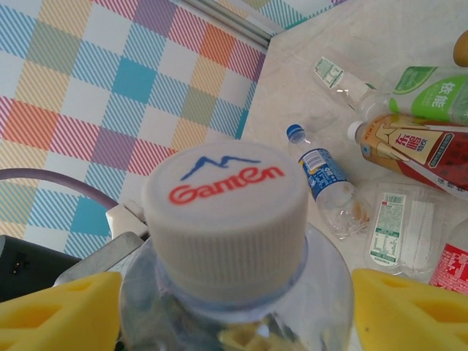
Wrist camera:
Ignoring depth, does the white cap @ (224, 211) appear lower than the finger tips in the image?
no
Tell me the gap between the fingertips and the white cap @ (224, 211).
4.5 cm
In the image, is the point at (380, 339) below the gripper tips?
yes
